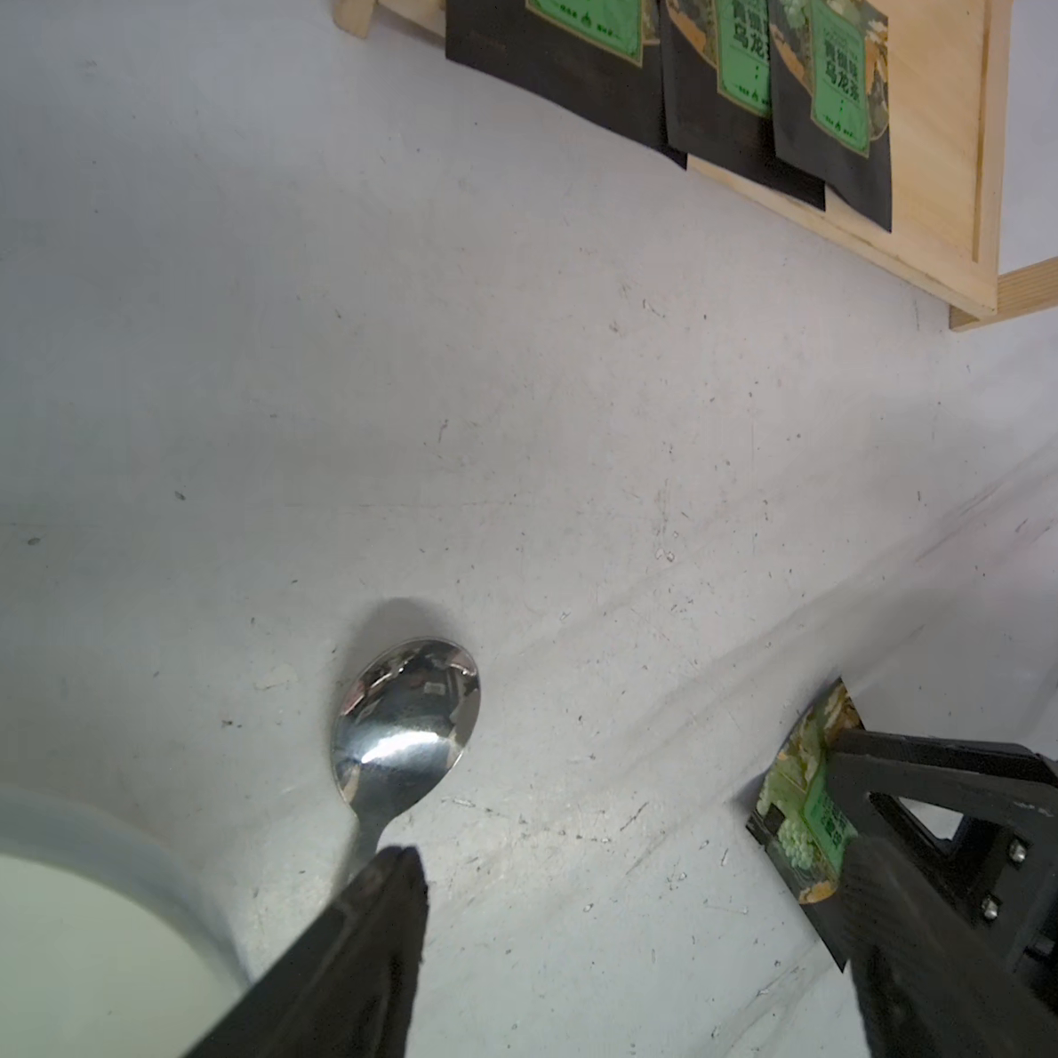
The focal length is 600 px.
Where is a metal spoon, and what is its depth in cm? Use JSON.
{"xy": [412, 704], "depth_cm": 15.1}
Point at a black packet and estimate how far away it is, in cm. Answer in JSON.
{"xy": [827, 26], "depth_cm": 22.7}
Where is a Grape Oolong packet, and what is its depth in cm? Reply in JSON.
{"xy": [572, 44], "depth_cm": 16.7}
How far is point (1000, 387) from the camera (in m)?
0.353
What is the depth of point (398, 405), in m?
0.168
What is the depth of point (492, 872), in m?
0.186
